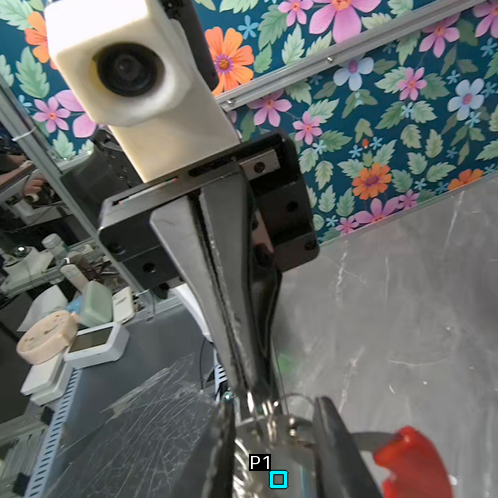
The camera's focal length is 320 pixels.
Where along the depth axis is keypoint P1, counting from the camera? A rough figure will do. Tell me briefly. The distance from the camera to keypoint P1 is 7 cm.
